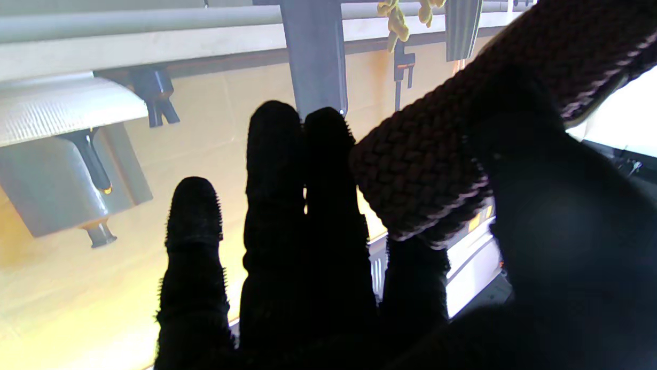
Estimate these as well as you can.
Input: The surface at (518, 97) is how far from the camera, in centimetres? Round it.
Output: 7
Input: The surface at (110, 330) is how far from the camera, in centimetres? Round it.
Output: 33
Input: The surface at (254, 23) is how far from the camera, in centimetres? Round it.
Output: 32
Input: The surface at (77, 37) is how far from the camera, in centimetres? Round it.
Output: 25
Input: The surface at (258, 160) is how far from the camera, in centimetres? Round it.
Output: 9
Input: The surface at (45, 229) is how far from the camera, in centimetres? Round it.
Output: 27
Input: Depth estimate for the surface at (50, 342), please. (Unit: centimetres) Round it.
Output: 30
